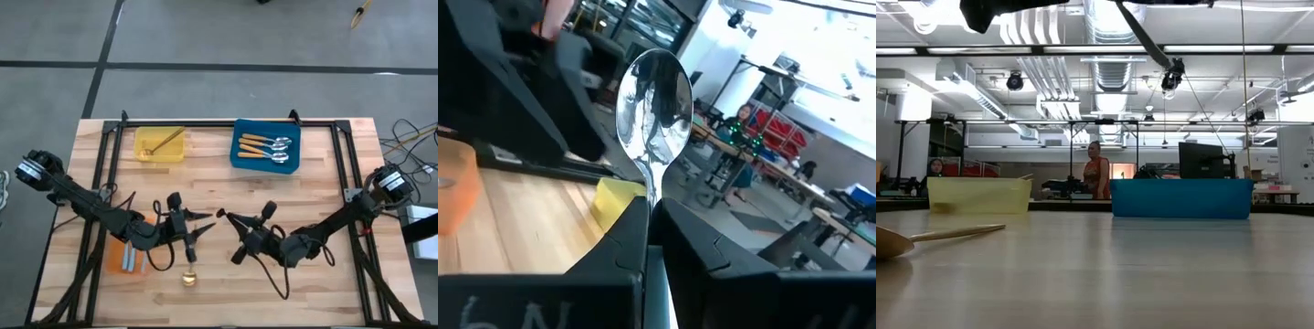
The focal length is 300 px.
please estimate depth for the silver spoon at pixel x=655, y=99
1) 0.21 m
2) 0.11 m
3) 0.39 m
2)
What is the distance between the camera and the point at x=689, y=176?
1) 2.35 m
2) 1.34 m
3) 4.12 m
4) 7.22 m
3)
Which is closer to where the photo was taken from, the point at x=757, y=142 or the point at x=847, y=58?
1) the point at x=757, y=142
2) the point at x=847, y=58
1)
Say the depth of the point at x=472, y=155.
1) 0.40 m
2) 0.75 m
1)
